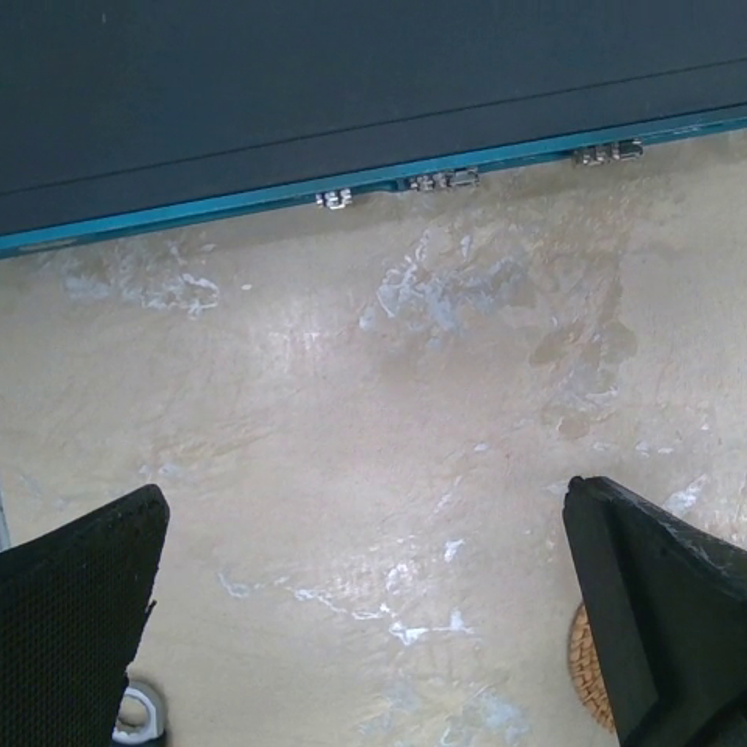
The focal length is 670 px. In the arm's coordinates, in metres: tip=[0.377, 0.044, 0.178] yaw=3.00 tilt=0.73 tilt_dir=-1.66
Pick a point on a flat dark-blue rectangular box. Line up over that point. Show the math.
Flat dark-blue rectangular box: at (364, 94)
Where the gripper would land: (407, 398)
Gap right in the picture ≈ -0.015 m
Gap up in the picture ≈ 0.121 m
Picture right, in the arm's axes = (cos(yaw), sin(yaw)) = (cos(3.00), sin(3.00)) = (-0.990, 0.141)
Picture up, in the arm's axes = (-sin(yaw), cos(yaw)) = (-0.141, -0.990)
Move = gap right · picture right + gap up · picture up = -0.015 · (-0.990, 0.141) + 0.121 · (-0.141, -0.990) = (-0.002, -0.122) m
New position = tip + move = (0.377, 0.044) + (-0.002, -0.122) = (0.375, -0.078) m
Distance to move = √((-0.002)² + (-0.122)²) = 0.122 m
Already lined up (within 0.02 m)? 0.122 ≥ 0.02, so no
